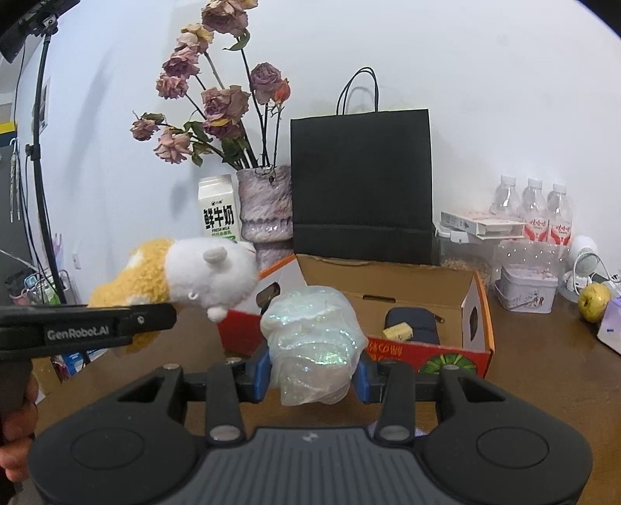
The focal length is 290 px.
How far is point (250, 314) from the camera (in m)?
0.321
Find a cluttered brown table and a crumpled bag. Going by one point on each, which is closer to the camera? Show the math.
Cluttered brown table: pixel (543, 361), depth ≈ 27.6 cm
Crumpled bag: pixel (313, 334), depth ≈ 12.1 cm
Depths: 12.1 < 27.6
Closer: crumpled bag
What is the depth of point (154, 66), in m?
0.610
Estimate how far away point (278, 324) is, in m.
0.130
